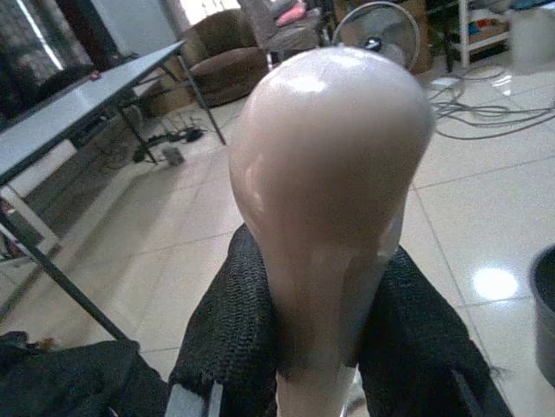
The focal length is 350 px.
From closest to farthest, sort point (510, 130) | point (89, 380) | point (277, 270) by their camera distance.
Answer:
1. point (277, 270)
2. point (89, 380)
3. point (510, 130)

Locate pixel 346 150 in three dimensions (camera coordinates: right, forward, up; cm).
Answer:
(1.2, 6.4, 1.1)

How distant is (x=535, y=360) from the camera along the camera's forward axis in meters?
0.711

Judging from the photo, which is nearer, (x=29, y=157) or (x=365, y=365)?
(x=365, y=365)

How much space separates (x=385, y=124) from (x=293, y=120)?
0.055 feet

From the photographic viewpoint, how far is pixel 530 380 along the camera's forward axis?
2.263 feet

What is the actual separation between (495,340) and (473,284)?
5.95 inches

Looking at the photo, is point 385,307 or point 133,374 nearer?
point 385,307

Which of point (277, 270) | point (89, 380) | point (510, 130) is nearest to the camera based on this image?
point (277, 270)

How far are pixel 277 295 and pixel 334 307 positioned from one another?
0.010 meters

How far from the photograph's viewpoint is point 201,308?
7.0 cm

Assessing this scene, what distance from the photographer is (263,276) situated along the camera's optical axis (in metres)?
0.066

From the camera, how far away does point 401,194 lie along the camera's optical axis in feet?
0.243

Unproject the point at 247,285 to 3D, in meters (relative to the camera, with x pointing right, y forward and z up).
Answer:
(-0.006, 0.066, -0.014)

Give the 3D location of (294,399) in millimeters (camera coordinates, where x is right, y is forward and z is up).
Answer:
(3, 85, -45)

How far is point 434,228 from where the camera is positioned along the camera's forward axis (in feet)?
3.484

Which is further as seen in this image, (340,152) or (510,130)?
(510,130)

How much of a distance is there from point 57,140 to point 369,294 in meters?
1.240

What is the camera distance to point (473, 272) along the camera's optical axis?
907 millimetres

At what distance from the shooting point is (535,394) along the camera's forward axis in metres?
0.670

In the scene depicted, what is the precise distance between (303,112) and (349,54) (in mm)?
18

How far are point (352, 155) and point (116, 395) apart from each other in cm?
85.8

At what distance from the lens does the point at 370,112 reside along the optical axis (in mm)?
64
